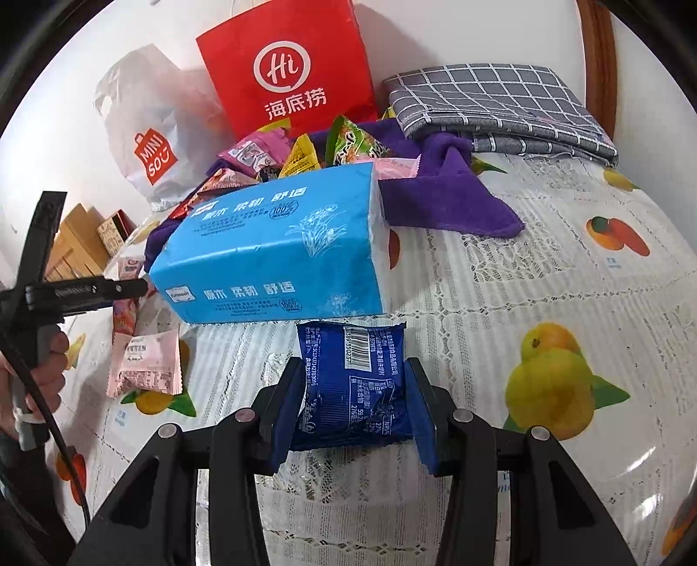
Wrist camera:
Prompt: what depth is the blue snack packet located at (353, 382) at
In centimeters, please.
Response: about 10.8 cm

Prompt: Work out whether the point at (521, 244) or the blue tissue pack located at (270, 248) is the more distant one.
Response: the point at (521, 244)

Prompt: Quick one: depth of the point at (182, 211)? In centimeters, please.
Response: about 26.5 cm

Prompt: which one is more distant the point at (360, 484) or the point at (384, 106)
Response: the point at (384, 106)

